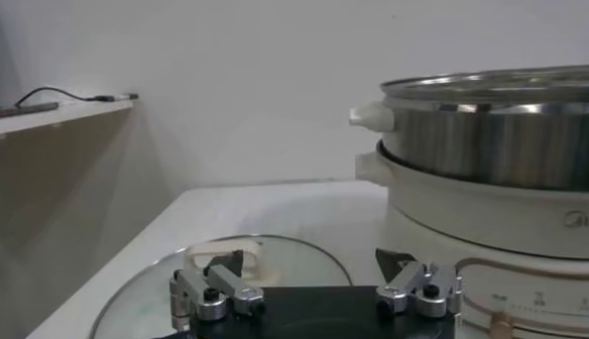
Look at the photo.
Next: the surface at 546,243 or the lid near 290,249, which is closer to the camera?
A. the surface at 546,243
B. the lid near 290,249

A

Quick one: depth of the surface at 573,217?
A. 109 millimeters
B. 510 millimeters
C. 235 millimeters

C

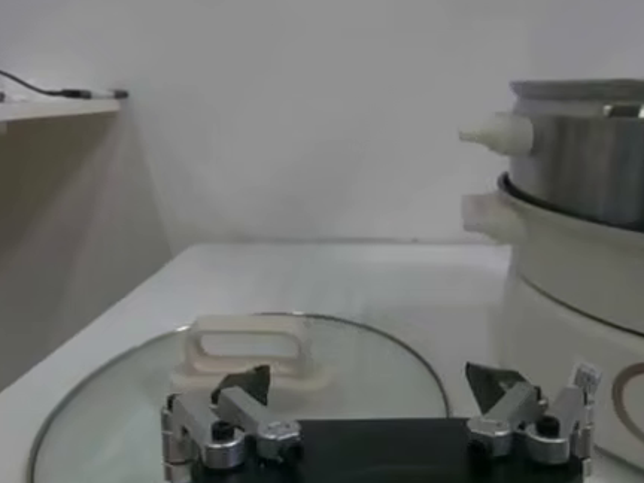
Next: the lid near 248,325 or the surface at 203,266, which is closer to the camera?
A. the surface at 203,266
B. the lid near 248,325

B

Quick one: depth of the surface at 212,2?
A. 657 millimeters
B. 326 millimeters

A

